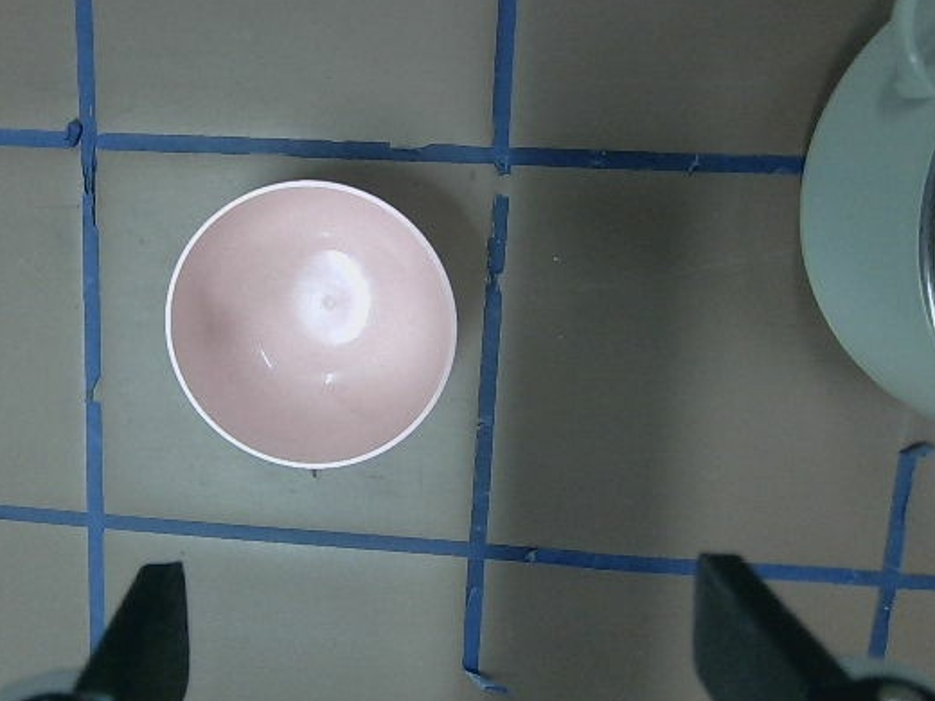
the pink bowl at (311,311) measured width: 14.9 cm.
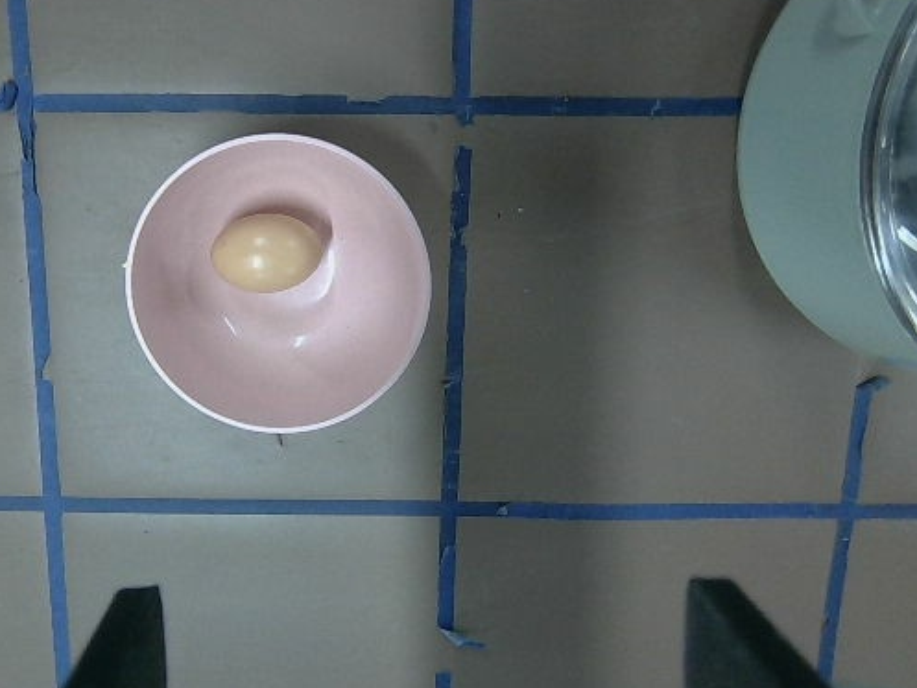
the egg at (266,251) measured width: 4.1 cm.
